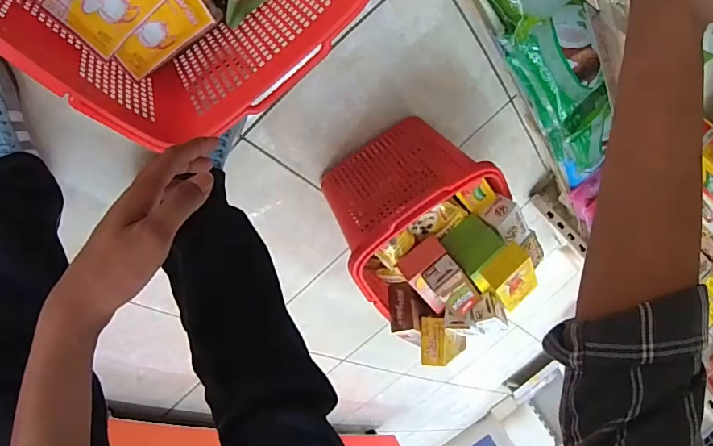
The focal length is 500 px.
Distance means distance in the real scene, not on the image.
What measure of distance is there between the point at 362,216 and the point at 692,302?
1.839ft

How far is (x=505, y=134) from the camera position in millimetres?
1002

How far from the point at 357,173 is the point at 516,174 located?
1.540 feet

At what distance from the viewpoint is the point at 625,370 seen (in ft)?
0.769

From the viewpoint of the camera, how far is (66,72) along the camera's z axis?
360 millimetres

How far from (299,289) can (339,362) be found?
413mm

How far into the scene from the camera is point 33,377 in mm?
239

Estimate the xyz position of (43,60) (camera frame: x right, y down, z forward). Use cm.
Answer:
(-26.1, -14.0, 34.0)

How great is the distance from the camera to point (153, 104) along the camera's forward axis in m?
0.468

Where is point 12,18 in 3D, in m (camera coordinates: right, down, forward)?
(-0.293, -0.179, 0.322)

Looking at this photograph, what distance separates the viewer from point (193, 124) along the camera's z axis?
1.497 feet

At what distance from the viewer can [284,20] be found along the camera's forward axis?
1.569 ft

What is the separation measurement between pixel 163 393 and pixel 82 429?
0.872m

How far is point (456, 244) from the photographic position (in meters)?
0.741

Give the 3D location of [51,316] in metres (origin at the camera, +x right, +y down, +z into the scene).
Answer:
(-0.184, 0.054, 0.254)

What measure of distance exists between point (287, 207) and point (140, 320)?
0.364 metres

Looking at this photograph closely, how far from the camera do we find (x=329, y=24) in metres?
0.448
